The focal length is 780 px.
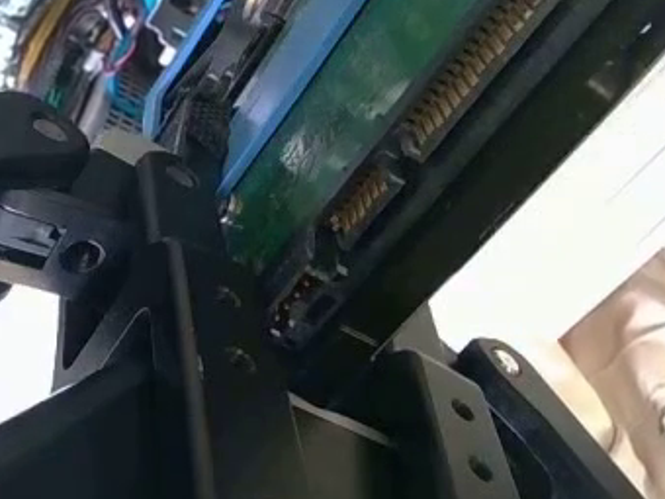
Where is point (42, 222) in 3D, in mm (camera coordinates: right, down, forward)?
(-39, -4, 100)

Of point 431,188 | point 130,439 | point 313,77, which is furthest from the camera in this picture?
point 313,77

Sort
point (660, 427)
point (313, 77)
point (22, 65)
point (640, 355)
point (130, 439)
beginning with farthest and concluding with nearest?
1. point (640, 355)
2. point (660, 427)
3. point (22, 65)
4. point (313, 77)
5. point (130, 439)

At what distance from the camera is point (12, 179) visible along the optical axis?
0.093 meters

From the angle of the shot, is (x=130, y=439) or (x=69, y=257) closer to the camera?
(x=130, y=439)

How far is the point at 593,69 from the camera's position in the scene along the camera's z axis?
0.087 meters

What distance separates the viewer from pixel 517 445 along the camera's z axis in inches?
4.42

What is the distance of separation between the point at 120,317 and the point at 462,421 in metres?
0.043

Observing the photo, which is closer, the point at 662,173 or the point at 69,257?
the point at 69,257

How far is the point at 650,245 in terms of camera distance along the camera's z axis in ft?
1.715

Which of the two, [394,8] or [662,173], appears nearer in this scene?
[394,8]

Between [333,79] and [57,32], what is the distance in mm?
231

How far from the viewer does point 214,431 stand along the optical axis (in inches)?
2.80

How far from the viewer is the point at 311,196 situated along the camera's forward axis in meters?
0.108

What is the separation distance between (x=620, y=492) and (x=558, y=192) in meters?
0.402

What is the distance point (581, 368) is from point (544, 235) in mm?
277

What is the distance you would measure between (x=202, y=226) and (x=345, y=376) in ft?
0.095

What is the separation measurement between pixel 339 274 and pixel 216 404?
0.109 feet

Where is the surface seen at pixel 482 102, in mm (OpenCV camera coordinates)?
(17, -17, 91)

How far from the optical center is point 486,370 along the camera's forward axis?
117 millimetres

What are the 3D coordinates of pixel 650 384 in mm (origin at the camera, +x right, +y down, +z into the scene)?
(259, 110, 684)

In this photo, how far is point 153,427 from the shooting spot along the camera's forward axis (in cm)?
7.7

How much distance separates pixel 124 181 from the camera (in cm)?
11.2
